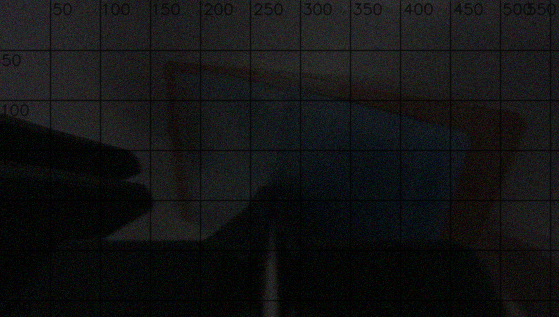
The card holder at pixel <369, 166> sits 6cm from the gripper's fingertips.
